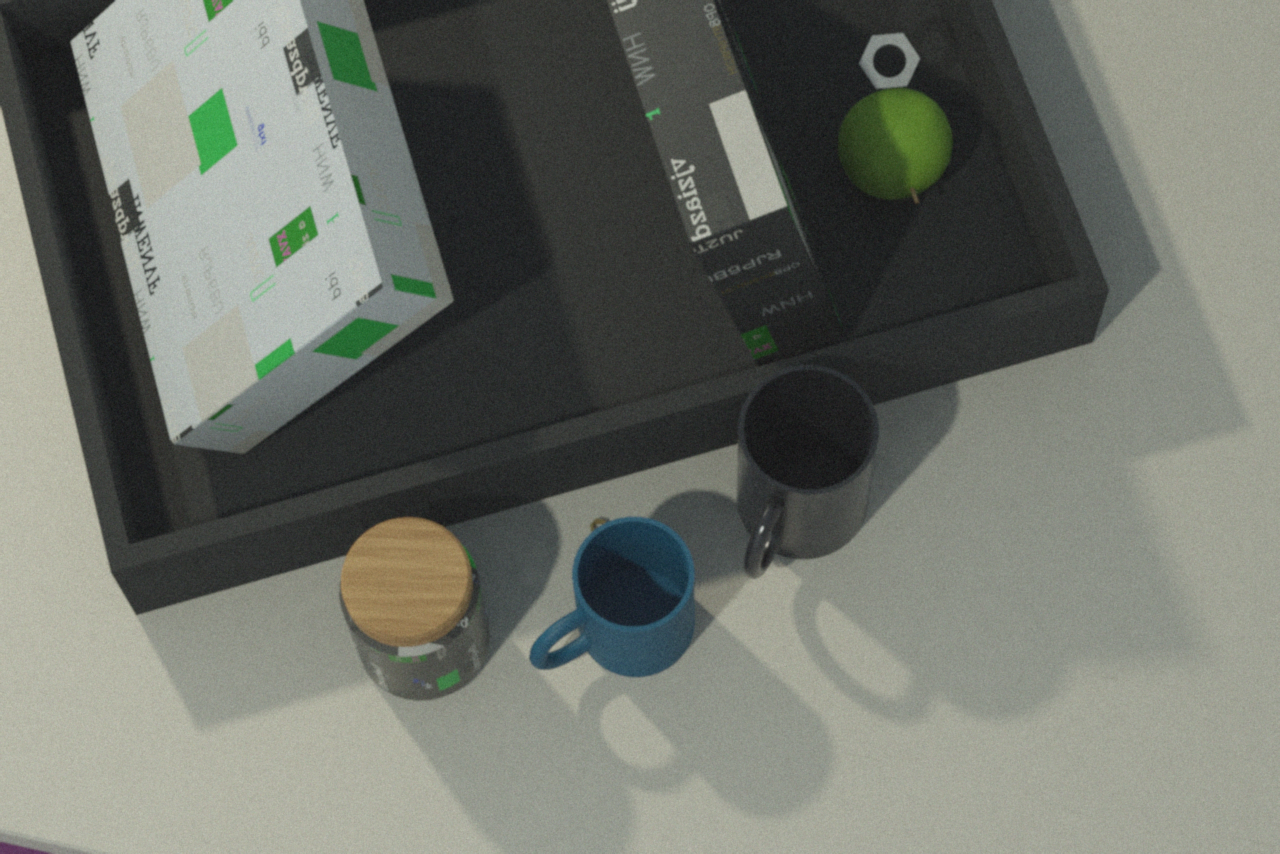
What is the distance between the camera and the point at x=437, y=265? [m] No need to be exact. 1.6m
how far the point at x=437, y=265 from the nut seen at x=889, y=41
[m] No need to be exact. 0.3m
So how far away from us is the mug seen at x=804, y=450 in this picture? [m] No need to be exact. 1.7m
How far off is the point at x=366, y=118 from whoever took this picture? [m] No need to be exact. 1.6m
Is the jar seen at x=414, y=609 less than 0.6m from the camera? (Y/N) N
